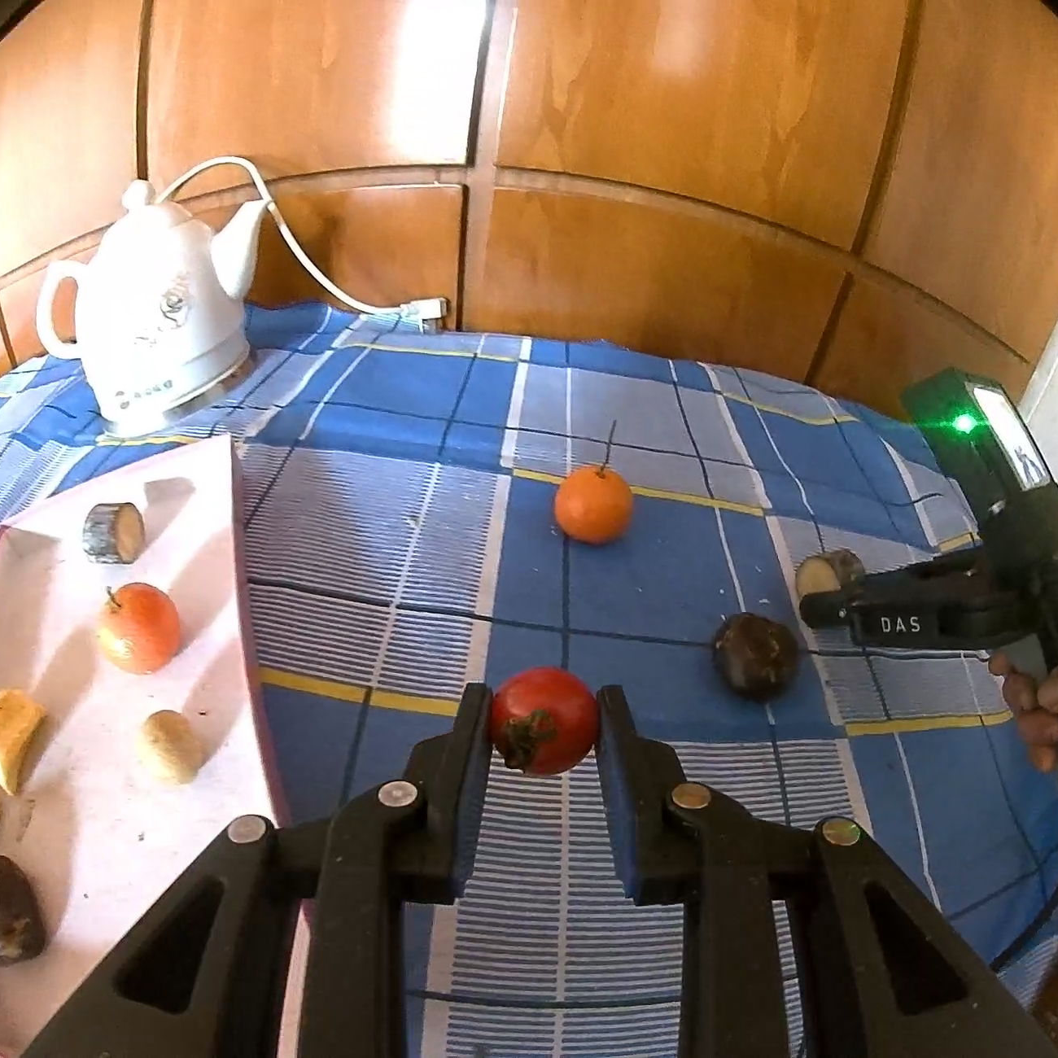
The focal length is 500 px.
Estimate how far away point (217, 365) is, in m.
0.31
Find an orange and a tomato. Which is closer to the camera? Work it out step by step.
Orange: at (592, 504), depth ≈ 24.9 cm
Tomato: at (542, 710), depth ≈ 10.7 cm
Depths: 10.7 < 24.9
Closer: tomato
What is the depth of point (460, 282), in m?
0.43
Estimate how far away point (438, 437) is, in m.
0.31
